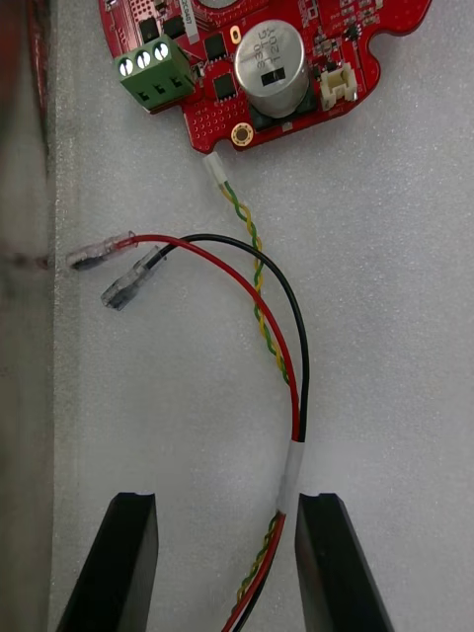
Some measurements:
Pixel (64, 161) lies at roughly 11.9 centimetres from the camera.
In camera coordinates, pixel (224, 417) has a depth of 12.2 centimetres.
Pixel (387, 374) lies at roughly 11.5 centimetres from the camera.
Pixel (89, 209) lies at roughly 12.0 centimetres from the camera.
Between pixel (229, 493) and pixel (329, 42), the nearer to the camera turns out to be pixel (329, 42).
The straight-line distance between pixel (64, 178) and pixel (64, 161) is 0.5 centimetres.
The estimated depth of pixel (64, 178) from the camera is 11.9 centimetres.
